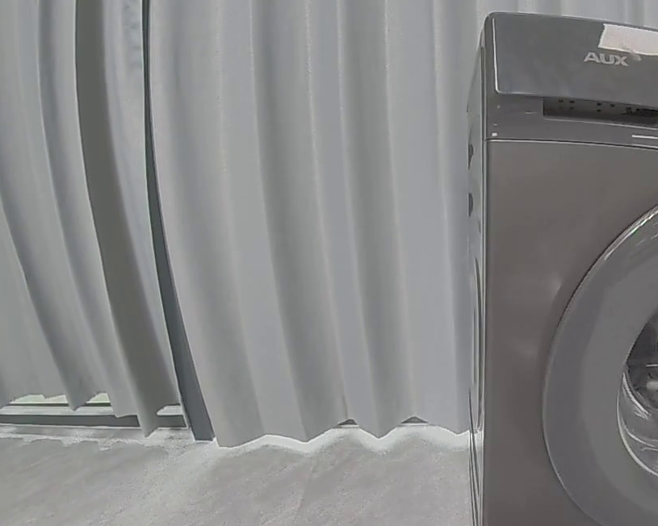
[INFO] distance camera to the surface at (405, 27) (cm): 89.2
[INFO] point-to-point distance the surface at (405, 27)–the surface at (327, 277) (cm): 59.7
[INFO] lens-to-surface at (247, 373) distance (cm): 114.9
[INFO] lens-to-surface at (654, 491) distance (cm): 37.3
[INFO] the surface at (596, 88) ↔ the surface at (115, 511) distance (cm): 129.6
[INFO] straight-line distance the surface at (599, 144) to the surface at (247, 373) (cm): 102.4
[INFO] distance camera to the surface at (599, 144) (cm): 34.0
